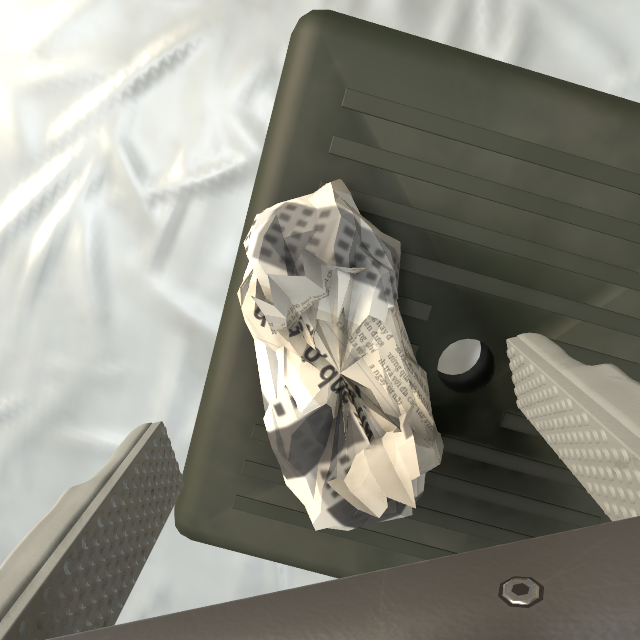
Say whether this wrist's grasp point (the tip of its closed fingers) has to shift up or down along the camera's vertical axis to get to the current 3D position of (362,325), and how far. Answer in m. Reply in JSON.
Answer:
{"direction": "up", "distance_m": 0.028}

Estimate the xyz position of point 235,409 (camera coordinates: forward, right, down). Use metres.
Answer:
(0.279, -0.041, 0.044)

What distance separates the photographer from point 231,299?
27.1cm

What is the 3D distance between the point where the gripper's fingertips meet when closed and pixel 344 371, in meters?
0.045

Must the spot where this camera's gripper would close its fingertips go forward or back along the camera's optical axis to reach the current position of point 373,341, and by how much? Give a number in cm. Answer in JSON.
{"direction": "forward", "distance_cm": 4.2}

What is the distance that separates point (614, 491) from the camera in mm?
114

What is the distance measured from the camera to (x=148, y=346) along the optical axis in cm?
52.4

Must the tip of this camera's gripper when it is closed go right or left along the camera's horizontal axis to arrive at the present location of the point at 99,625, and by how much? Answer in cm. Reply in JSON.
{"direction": "left", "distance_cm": 5.4}

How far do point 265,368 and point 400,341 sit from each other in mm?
56

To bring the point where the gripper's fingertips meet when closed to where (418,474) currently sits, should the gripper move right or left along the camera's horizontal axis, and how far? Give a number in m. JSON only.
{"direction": "right", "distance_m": 0.031}

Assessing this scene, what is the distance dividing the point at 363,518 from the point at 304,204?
0.133m

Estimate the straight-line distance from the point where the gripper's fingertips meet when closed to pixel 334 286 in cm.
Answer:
5.2

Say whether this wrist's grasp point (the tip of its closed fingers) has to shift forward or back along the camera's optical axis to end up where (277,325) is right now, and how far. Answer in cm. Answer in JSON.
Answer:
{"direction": "forward", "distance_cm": 3.4}

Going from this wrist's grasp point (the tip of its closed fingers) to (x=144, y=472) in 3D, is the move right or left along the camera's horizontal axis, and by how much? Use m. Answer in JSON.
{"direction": "left", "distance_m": 0.056}

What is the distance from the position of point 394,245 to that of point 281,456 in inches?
3.82

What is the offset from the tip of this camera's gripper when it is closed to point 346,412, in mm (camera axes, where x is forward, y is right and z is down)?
(50, 5, 7)

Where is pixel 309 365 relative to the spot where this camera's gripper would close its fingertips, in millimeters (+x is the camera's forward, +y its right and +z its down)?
(42, -10, -12)

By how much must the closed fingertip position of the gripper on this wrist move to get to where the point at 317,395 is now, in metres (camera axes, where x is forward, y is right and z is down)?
(0.042, -0.007, -0.001)

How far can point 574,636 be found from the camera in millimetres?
55

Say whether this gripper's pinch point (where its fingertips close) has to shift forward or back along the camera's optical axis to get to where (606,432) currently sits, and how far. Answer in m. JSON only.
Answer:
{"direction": "back", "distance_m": 0.072}
